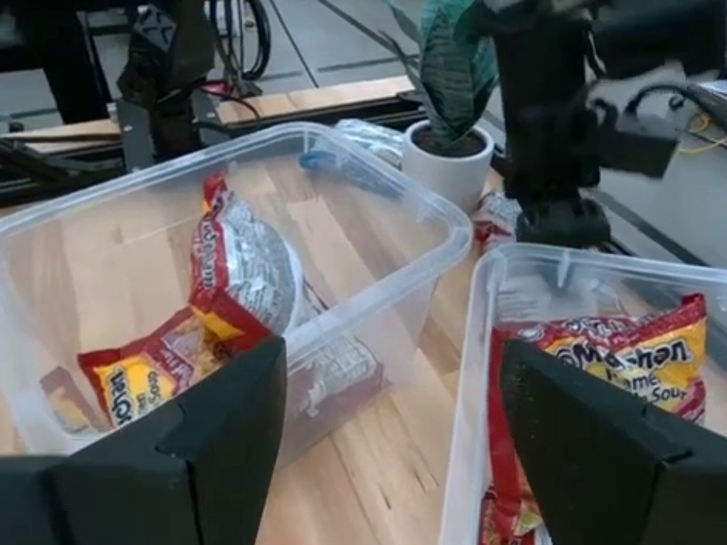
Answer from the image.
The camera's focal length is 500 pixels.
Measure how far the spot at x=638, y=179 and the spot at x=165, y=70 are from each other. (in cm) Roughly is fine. Approximately 241 cm
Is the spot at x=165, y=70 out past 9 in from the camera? Yep
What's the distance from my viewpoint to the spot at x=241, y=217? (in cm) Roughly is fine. Approximately 36 cm
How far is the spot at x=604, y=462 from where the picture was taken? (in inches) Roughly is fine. Approximately 3 in
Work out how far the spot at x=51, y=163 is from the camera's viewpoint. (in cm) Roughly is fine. Approximately 55 cm
